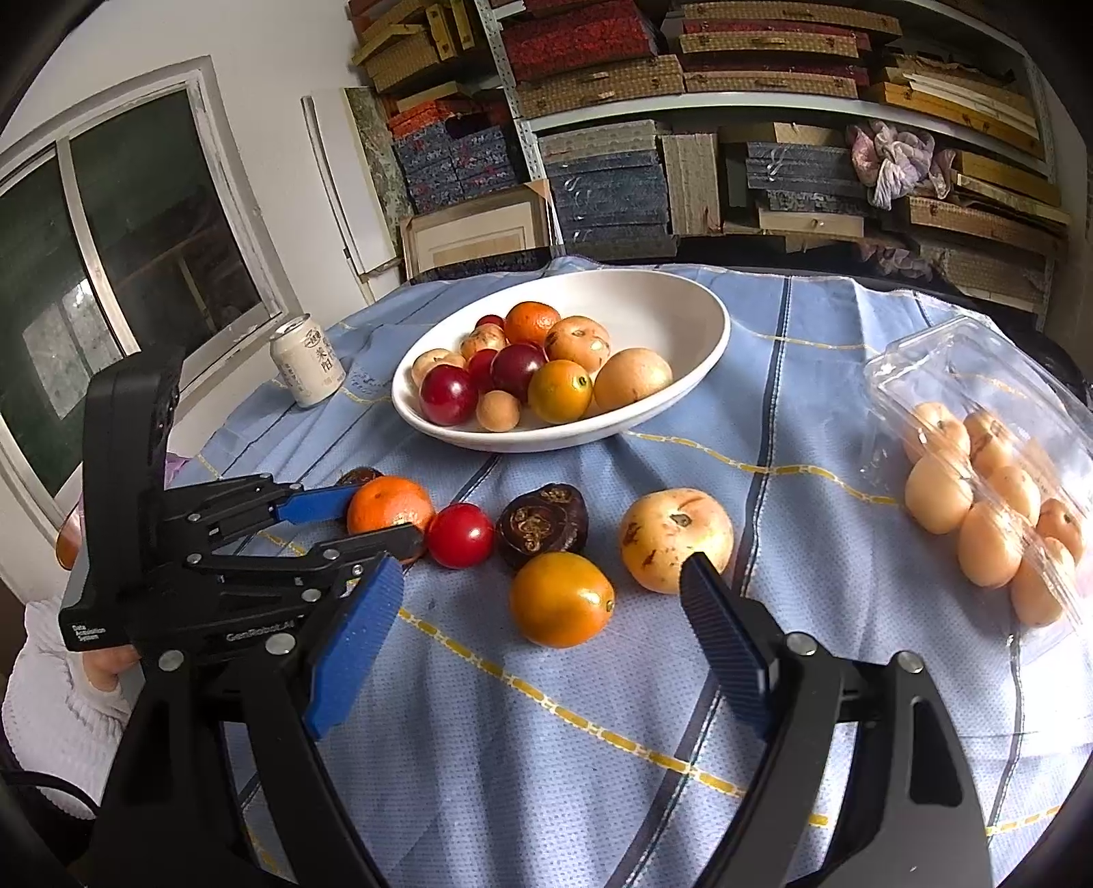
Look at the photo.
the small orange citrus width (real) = 0.038 m
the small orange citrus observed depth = 0.143 m
